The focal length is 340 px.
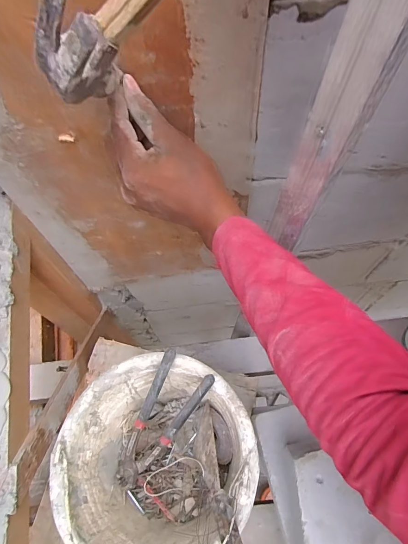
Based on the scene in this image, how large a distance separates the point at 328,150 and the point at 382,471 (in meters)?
0.232

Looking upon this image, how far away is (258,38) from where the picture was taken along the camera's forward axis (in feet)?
1.190

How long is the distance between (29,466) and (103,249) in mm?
355

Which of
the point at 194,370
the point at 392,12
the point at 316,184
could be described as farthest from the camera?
the point at 194,370

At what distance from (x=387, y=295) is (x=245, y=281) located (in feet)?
2.683

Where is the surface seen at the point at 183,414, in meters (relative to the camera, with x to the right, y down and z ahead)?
(-0.025, 0.179, 0.388)

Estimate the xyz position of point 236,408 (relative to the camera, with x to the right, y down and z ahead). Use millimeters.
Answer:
(38, 163, 367)

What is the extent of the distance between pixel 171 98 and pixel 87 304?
0.444 m

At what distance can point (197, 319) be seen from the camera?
0.968 meters

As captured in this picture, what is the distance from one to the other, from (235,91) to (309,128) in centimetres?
14.4

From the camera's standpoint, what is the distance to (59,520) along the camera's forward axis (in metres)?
0.326

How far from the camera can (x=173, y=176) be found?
33.7cm

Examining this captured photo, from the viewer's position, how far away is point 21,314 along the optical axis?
2.499ft

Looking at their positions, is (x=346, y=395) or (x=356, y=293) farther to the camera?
(x=356, y=293)

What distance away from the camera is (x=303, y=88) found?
16.71 inches

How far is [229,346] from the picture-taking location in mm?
611

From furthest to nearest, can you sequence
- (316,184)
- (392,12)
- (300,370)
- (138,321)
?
(138,321)
(316,184)
(300,370)
(392,12)

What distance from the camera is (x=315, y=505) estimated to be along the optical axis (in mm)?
342

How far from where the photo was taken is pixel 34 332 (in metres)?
0.709

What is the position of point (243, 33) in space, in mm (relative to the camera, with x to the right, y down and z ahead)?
(35, -192, 356)

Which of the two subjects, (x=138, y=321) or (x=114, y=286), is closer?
(x=114, y=286)

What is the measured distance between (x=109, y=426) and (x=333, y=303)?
0.341 meters

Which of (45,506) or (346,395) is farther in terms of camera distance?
(45,506)
